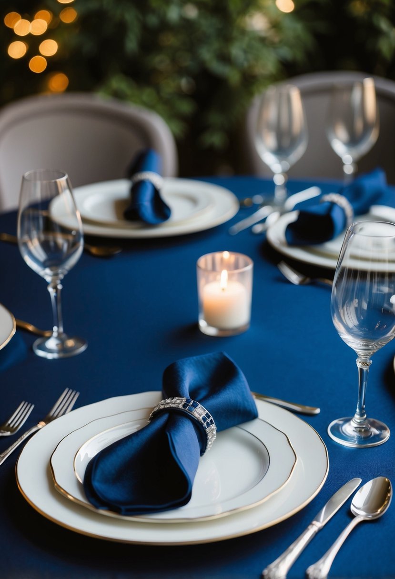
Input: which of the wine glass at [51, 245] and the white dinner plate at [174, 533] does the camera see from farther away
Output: wine glass
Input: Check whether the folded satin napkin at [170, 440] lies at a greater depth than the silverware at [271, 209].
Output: Nope
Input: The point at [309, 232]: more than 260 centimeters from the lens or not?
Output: Nope
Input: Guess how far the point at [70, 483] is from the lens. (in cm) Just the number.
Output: 82.7
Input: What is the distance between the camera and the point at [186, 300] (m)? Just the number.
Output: 1.246
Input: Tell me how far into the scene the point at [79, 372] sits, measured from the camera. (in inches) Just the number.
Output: 41.7
